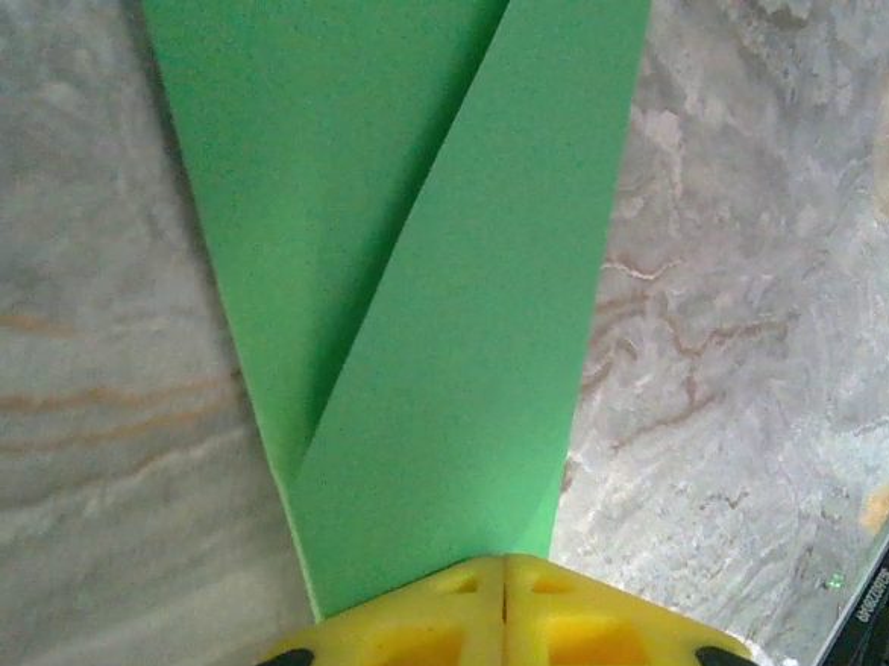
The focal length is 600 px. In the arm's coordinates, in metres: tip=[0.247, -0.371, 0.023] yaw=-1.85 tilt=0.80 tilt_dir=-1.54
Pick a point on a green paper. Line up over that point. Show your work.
Green paper: pixel (433, 469)
Where the gripper would land: (469, 569)
Gap right in the image ≈ -0.013 m
Gap up in the image ≈ 0.024 m
Image right, in the arm's axes = (cos(yaw), sin(yaw)) = (cos(-1.85), sin(-1.85)) = (-0.276, -0.961)
Image up, in the arm's axes = (-sin(yaw), cos(yaw)) = (0.961, -0.276)
Move = gap right · image right + gap up · image up = -0.013 · (-0.276, -0.961) + 0.024 · (0.961, -0.276) = (0.027, 0.006) m
Target = tip + move = (0.247, -0.371) + (0.027, 0.006) = (0.274, -0.365) m
Distance to move = √(0.027² + 0.006²) = 0.028 m
Already lined up (within 0.02 m)? 0.028 ≥ 0.02, so no
